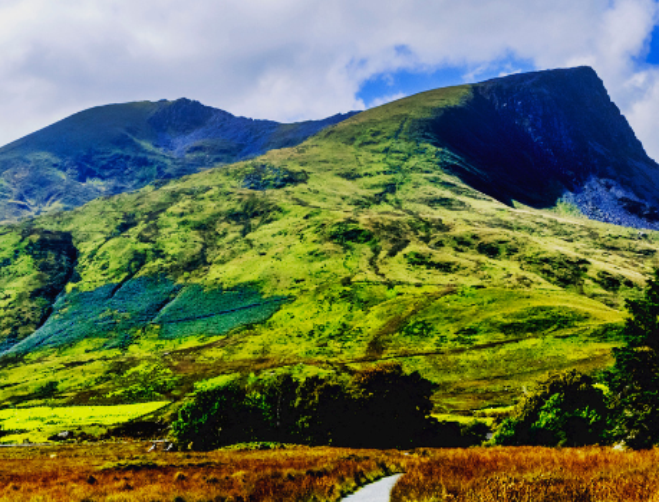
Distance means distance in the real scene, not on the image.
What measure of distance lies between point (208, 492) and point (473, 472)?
28.2ft

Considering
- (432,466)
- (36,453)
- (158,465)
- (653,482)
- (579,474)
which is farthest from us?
(36,453)

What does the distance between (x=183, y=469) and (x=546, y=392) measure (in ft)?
134

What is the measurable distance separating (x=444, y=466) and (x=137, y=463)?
27.5m

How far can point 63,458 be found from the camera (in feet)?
209

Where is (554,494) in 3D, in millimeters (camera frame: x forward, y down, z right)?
(13320, 4956, 4587)

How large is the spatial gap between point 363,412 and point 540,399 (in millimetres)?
21745

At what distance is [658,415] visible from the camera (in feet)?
101

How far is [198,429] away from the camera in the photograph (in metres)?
80.9

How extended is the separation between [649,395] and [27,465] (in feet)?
145

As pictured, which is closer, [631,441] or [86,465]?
[631,441]

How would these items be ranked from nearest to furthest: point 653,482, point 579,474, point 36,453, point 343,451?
point 653,482, point 579,474, point 343,451, point 36,453

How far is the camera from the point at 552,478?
18.2m

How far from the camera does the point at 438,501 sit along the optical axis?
1462 cm

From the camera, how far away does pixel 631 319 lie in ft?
106

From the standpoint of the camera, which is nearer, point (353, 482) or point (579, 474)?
point (579, 474)

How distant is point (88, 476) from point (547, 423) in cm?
4275

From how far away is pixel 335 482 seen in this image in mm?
27825

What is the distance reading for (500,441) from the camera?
65.0 meters

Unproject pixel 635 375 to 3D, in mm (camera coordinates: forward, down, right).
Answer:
(31830, 6125, 14993)

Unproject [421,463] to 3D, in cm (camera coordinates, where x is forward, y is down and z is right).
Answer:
(3215, 1027, 447)

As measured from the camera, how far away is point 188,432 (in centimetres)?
8097

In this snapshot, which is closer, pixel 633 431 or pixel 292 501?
pixel 292 501
